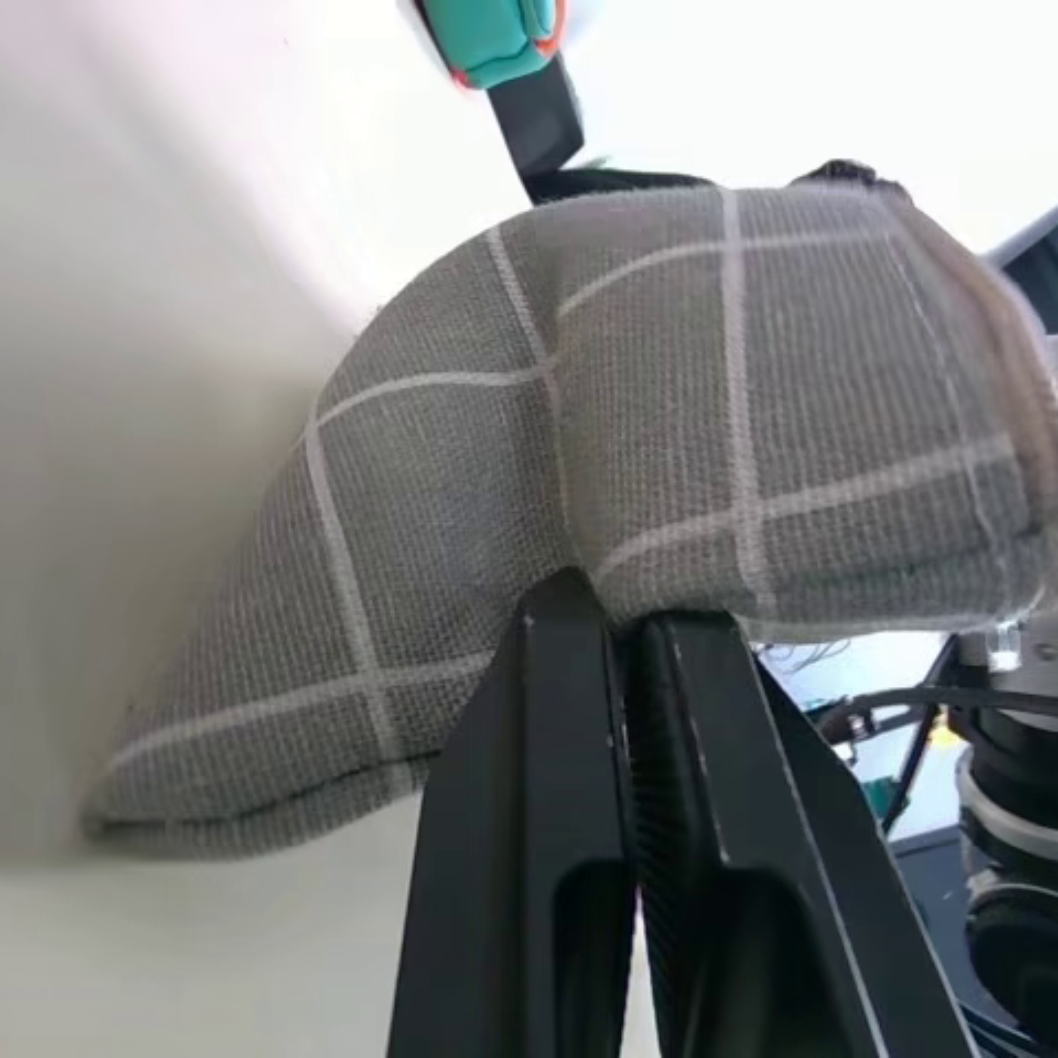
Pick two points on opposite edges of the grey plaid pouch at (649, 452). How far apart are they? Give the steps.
True size ≈ 9.6 cm
Edges: (217, 589), (1037, 330)
Size in pixels = √((1037 - 217)² + (589 - 330)²) = 860 px
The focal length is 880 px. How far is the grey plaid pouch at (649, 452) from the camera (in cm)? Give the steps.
Distance = focal length × true size / size in pixels = 880 × 9.6 / 860 = 9.8 cm
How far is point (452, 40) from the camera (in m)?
0.48
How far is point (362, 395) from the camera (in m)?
0.12
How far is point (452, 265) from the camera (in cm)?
13.2
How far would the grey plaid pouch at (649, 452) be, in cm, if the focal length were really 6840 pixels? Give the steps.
Distance = focal length × true size / size in pixels = 6840 × 9.6 / 860 = 76.4 cm
